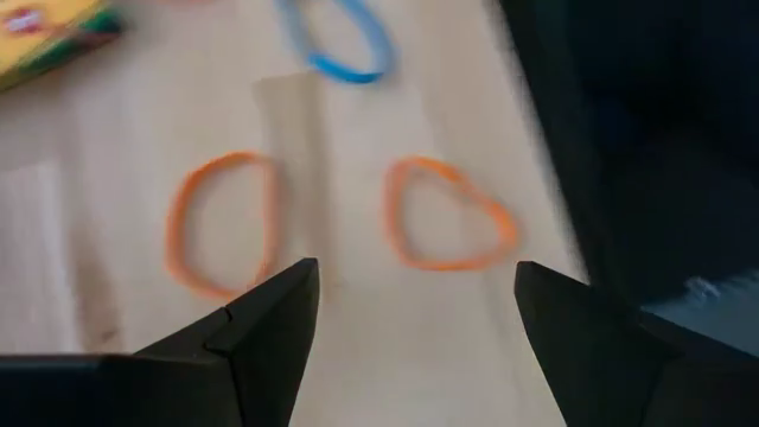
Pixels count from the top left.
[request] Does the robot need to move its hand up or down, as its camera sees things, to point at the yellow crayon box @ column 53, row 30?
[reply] up
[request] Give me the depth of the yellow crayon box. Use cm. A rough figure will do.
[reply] 17
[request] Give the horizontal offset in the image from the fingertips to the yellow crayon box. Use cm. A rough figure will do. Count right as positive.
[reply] -16
